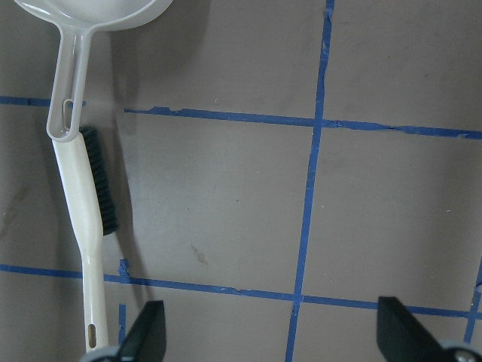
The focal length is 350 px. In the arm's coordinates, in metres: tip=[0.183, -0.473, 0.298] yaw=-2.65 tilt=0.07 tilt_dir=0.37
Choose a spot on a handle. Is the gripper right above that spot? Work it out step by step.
Handle: pixel (69, 83)
Where the gripper would land: (267, 200)
Gap right in the image ≈ -0.213 m
Gap up in the image ≈ 0.145 m
Image right, in the arm's axes = (cos(yaw), sin(yaw)) = (cos(-2.65), sin(-2.65)) = (-0.882, -0.472)
Image up, in the arm's axes = (-sin(yaw), cos(yaw)) = (0.472, -0.882)
Move = gap right × image right + gap up × image up = -0.213 × (-0.882, -0.472) + 0.145 × (0.472, -0.882) = (0.256, -0.027) m
New position = tip + move = (0.183, -0.473) + (0.256, -0.027) = (0.439, -0.500) m
Length of the move = √(0.256² + (-0.027)²) = 0.257 m
Lined up (within 0.02 m)? 0.257 ≥ 0.02, so no
